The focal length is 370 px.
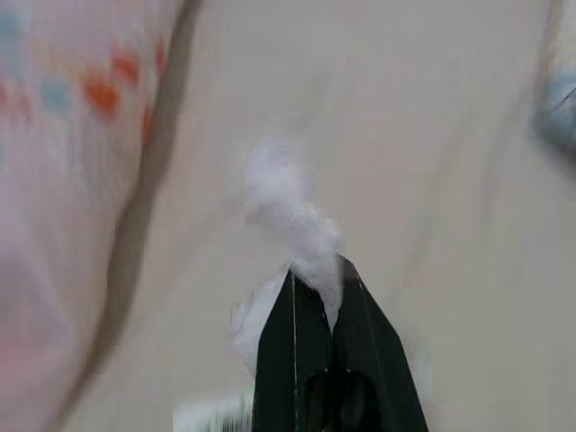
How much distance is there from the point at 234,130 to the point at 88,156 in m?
0.15

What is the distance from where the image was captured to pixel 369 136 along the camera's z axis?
1.117 feet

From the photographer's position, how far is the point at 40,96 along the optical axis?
233 millimetres

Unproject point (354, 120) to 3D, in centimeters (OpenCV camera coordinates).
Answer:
(6.5, -9.3, 35.8)

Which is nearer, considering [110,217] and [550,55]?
[110,217]

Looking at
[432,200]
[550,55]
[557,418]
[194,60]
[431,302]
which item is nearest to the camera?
[557,418]

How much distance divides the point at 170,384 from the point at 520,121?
1.176ft

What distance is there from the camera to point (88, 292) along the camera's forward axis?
0.22 metres

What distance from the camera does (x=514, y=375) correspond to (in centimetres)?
19.9

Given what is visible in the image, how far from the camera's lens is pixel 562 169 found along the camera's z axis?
11.39 inches

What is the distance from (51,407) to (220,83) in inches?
13.75

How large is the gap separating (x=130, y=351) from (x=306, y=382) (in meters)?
0.20

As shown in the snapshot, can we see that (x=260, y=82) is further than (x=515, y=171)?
Yes

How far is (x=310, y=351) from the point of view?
69 mm

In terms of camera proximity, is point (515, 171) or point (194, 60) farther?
point (194, 60)

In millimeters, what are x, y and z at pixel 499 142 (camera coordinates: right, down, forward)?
(186, -63, 316)

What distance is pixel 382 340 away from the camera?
72mm

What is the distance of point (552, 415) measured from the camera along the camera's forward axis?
186 millimetres

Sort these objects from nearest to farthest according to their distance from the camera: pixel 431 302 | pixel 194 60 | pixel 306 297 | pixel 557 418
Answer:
pixel 306 297, pixel 557 418, pixel 431 302, pixel 194 60

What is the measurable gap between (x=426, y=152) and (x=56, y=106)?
287 mm

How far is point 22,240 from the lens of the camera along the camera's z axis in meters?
0.20

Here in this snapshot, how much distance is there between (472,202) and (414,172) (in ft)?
0.17

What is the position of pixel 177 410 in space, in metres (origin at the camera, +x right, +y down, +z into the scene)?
(-0.063, 0.112, 0.205)
